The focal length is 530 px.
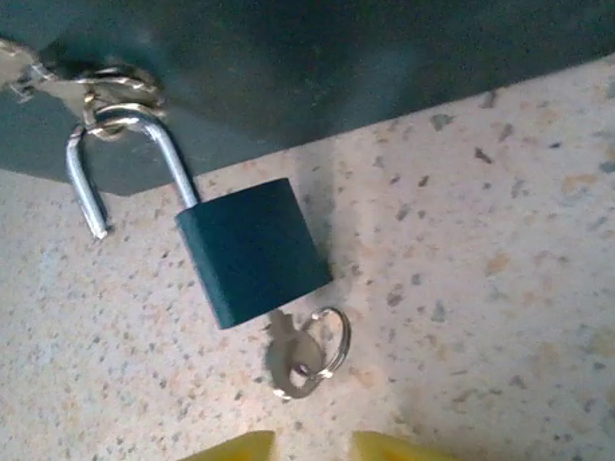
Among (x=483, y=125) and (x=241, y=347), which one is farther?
(x=241, y=347)

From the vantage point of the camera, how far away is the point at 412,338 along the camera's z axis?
0.096 meters

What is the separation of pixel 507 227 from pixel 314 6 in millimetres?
47

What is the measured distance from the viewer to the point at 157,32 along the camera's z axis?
0.083 m

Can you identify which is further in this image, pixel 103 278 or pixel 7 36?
pixel 103 278

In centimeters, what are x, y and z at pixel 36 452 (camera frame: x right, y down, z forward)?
(-10.7, 8.8, 20.2)

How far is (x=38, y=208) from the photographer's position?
240 millimetres

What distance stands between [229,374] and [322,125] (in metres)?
0.065

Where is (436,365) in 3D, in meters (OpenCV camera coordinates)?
(0.023, 0.024, 0.092)

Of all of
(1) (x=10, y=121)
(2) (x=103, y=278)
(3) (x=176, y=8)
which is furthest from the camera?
(2) (x=103, y=278)

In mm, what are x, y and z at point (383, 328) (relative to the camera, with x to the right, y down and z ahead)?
(15, 19, 101)

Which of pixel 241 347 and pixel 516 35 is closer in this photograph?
pixel 516 35

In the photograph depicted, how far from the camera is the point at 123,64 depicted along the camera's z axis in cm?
9.2

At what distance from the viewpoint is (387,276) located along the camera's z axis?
103 mm

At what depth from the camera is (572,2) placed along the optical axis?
0.236 feet

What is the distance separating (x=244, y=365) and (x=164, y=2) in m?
0.083

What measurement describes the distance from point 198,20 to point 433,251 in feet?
0.182

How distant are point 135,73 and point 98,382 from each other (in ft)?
0.397

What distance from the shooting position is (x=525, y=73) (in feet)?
0.289

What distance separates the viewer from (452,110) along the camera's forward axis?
0.325 ft

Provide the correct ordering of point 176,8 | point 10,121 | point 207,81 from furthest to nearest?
point 10,121, point 207,81, point 176,8

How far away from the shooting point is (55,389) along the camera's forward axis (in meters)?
0.199
